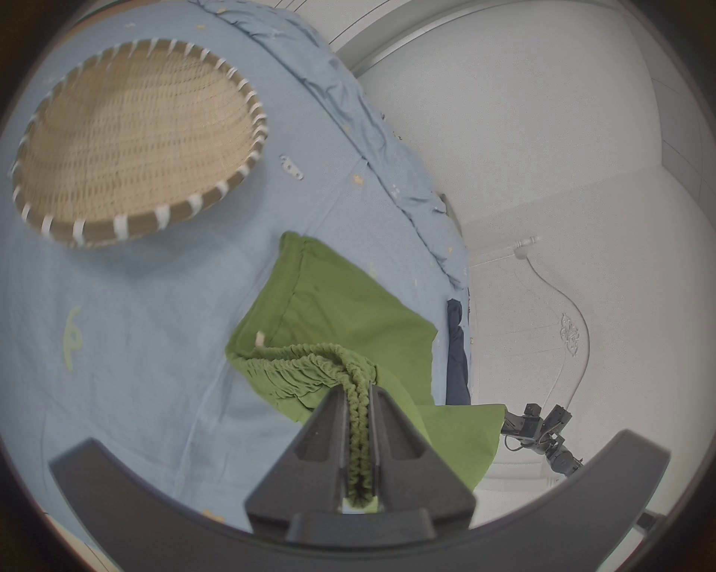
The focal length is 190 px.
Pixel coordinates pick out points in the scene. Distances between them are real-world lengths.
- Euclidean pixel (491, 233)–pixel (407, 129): 107.0 centimeters
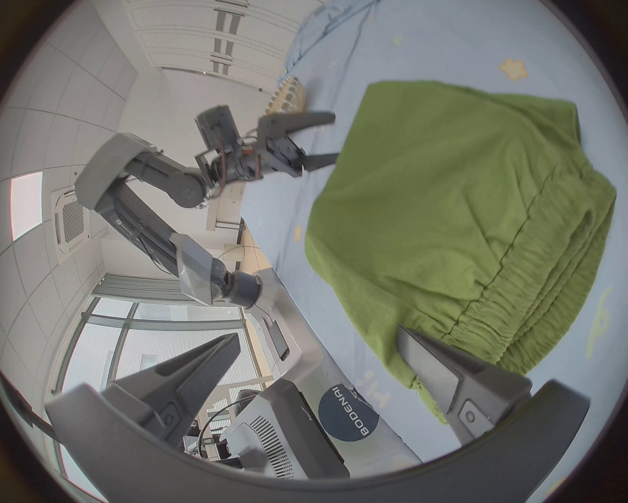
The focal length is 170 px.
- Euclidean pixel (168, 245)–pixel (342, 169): 32.5 centimeters
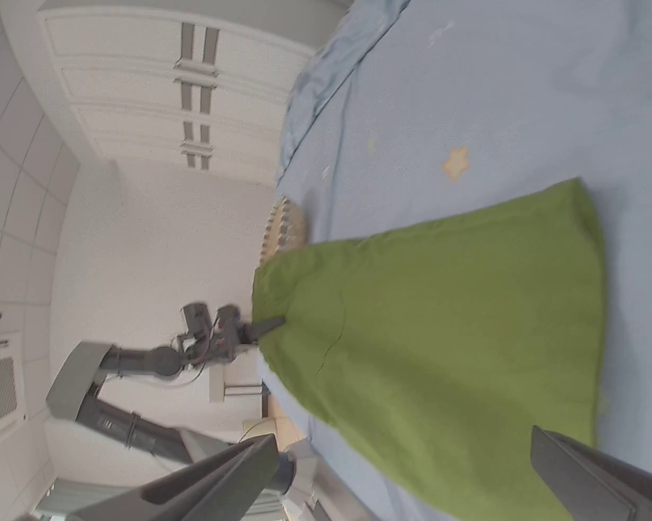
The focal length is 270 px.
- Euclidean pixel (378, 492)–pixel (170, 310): 355.3 centimeters
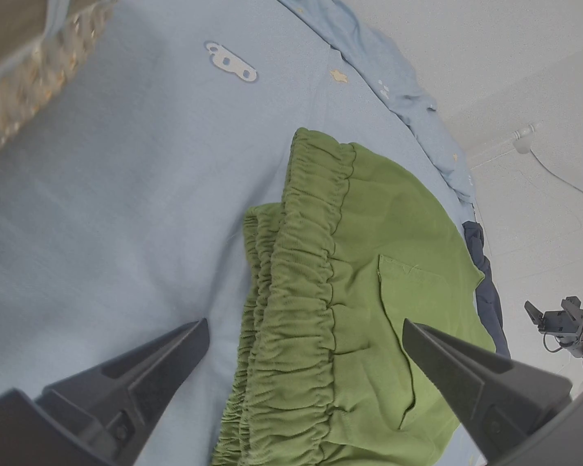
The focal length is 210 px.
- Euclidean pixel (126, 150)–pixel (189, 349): 9.1 centimeters
